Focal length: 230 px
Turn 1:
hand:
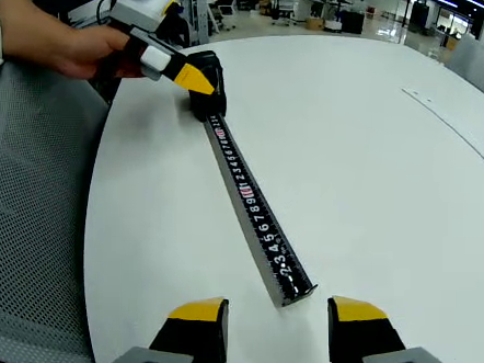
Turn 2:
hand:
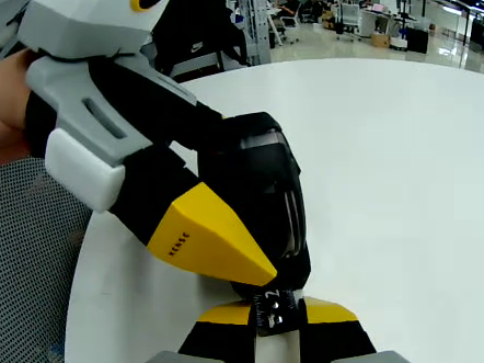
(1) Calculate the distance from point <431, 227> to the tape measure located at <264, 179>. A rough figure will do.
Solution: 14 cm
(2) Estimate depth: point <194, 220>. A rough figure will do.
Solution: 7 cm
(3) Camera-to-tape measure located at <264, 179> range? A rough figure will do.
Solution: 10 cm
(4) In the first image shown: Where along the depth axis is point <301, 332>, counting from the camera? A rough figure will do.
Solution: 13 cm
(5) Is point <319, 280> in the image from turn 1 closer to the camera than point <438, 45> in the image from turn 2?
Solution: Yep
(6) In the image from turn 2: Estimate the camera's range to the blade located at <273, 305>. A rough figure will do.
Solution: 11 cm
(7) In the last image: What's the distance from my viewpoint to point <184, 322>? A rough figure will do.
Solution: 12 cm
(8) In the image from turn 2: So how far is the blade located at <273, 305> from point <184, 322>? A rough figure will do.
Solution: 6 cm
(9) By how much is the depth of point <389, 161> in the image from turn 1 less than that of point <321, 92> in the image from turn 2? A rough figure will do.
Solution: 8 cm
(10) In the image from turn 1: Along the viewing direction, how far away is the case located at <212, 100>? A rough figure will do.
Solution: 29 cm
